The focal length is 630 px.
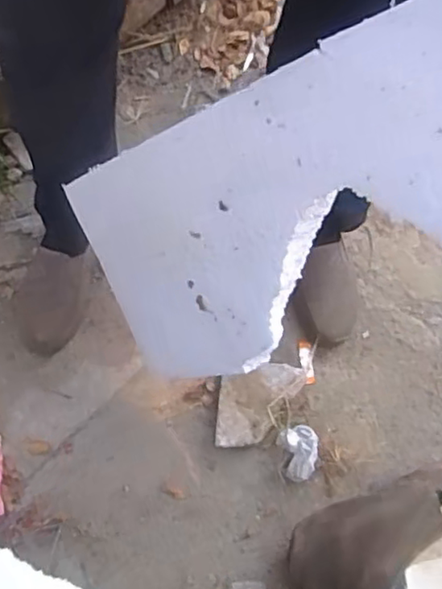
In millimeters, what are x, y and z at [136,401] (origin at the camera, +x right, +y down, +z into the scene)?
(-126, 161, 934)

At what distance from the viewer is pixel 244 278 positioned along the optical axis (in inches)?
27.08

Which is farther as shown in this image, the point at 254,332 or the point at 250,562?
the point at 250,562

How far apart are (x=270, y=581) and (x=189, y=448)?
21.3cm

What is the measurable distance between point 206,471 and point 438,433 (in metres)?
0.342

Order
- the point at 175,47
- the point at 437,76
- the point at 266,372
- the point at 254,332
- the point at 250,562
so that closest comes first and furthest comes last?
the point at 437,76 < the point at 254,332 < the point at 250,562 < the point at 266,372 < the point at 175,47

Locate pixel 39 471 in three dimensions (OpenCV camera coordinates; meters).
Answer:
(-0.263, 0.259, 0.900)

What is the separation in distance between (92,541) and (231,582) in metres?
0.201

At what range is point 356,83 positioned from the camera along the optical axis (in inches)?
21.23

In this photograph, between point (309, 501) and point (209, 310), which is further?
point (309, 501)

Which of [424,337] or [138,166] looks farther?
[424,337]

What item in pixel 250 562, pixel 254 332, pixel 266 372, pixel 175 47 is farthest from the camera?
pixel 175 47

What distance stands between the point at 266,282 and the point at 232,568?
416 millimetres

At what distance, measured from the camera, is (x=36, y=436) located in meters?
0.921

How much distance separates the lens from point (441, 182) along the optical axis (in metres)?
0.524

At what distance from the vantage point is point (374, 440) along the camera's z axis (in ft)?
2.951

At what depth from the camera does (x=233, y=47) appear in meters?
1.157

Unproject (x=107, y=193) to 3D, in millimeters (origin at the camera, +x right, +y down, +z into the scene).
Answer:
(-138, -121, 788)

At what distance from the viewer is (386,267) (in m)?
0.999

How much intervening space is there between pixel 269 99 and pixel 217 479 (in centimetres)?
52.7

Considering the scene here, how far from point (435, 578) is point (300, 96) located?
0.460 meters

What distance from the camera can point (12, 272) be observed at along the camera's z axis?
40.60 inches

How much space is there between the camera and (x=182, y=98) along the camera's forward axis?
3.788 feet
